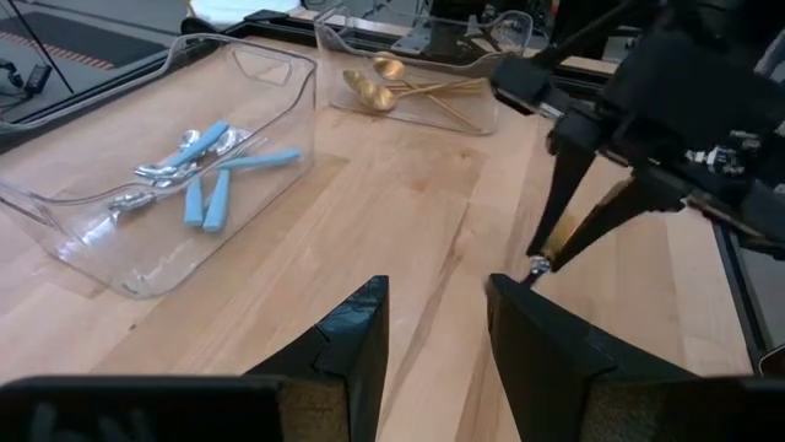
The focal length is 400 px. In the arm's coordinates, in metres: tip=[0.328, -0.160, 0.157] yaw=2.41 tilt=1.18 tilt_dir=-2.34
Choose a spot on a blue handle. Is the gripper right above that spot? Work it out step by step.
Blue handle: pixel (209, 139)
Spot straight below the gripper: below the picture
Offset right in the picture ≈ -0.206 m
Offset up in the picture ≈ 0.321 m
Picture right, in the arm's axes = (cos(yaw), sin(yaw)) = (cos(2.41), sin(2.41)) = (-0.744, 0.668)
Picture up, in the arm's axes = (-sin(yaw), cos(yaw)) = (-0.668, -0.744)
Move = offset right × picture right + offset up × picture up = -0.206 × (-0.744, 0.668) + 0.321 × (-0.668, -0.744) = (-0.061, -0.376) m
Target = tip + move = (0.328, -0.160) + (-0.061, -0.376) = (0.267, -0.536) m
Distance to move = √((-0.061)² + (-0.376)²) = 0.381 m
Lined up (within 0.02 m)? 0.381 ≥ 0.02, so no
